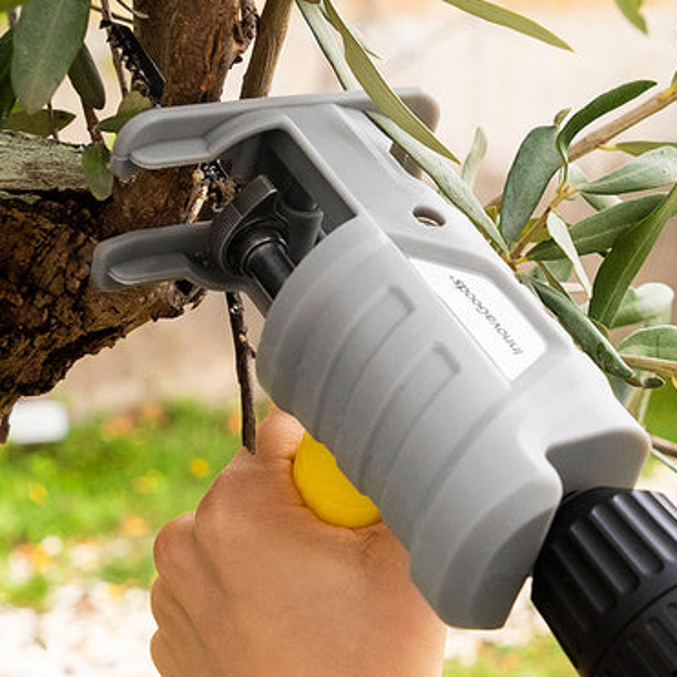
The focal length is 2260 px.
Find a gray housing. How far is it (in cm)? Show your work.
Location: (398, 342)
Edges: (196, 106), (546, 533)
Apparent size = √((546 − 196)² + (533 − 106)²) = 552 px
Actual size ≈ 13.5 cm
Depth = focal length × actual size / apparent size = 2260 × 13.5 / 552 = 55.3 cm
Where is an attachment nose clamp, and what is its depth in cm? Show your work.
Location: (216, 247)
Edges: (92, 269), (318, 230)
Apparent size = √((318 − 92)² + (269 − 230)²) = 229 px
Actual size ≈ 5.9 cm
Depth = focal length × actual size / apparent size = 2260 × 5.9 / 229 = 58.2 cm
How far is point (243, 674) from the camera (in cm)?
65.3
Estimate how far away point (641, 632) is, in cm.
54.9
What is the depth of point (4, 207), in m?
0.60
